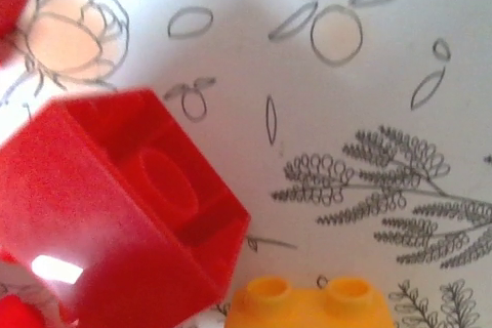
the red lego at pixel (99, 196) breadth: 33mm
